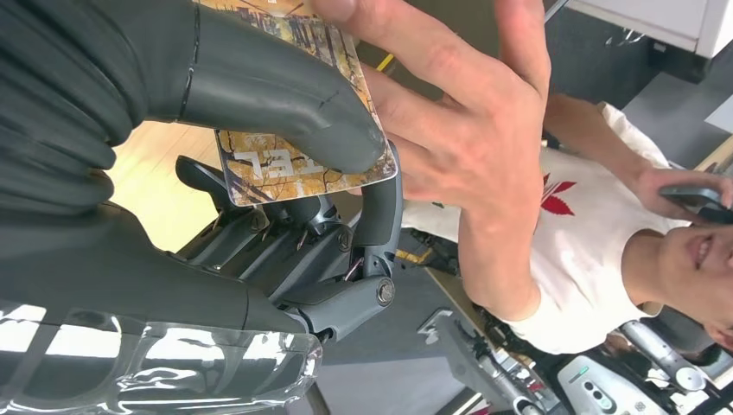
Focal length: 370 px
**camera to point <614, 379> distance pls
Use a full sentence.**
The camera depth at point <614, 379> is 143.6 centimetres.

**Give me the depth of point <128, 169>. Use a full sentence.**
The camera sees point <128, 169> at a depth of 39.0 centimetres.

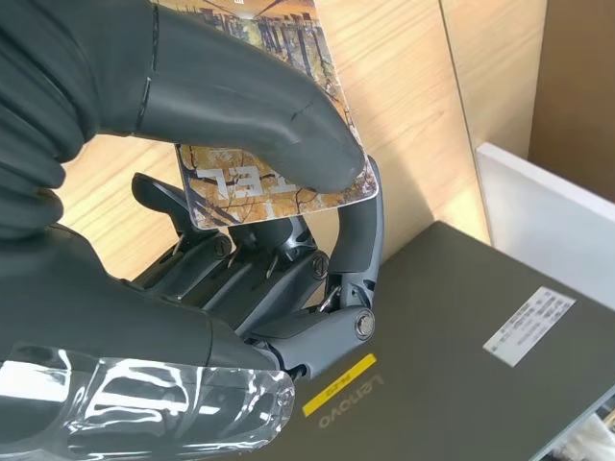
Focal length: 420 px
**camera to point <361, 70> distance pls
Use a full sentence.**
The camera depth at point <361, 70> is 23.7 centimetres.

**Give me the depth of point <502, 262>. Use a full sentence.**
The camera sees point <502, 262> at a depth of 27.3 centimetres.

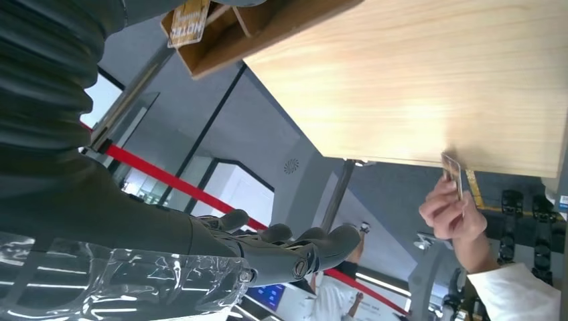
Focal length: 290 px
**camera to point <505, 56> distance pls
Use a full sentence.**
The camera depth at point <505, 56> is 26.0 centimetres.

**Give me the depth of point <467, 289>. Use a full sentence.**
The camera sees point <467, 289> at a depth of 154.5 centimetres.

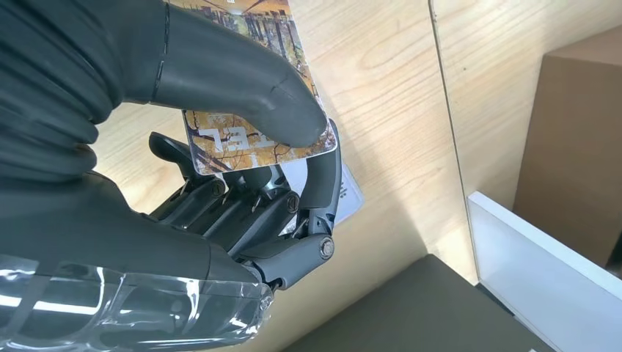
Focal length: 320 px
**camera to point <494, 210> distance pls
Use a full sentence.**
The camera depth at point <494, 210> is 26.8 centimetres.

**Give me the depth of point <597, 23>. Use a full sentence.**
The camera sees point <597, 23> at a depth of 23.0 centimetres.

